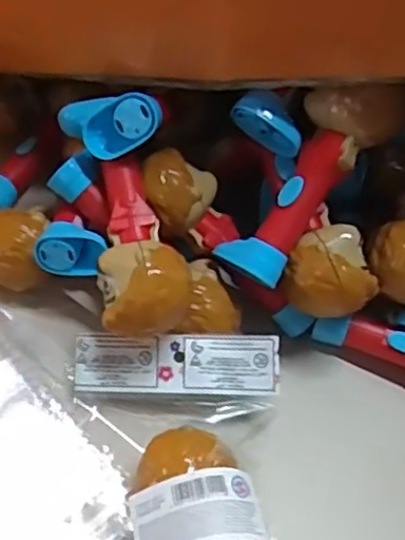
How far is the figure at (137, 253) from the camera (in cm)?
33.9
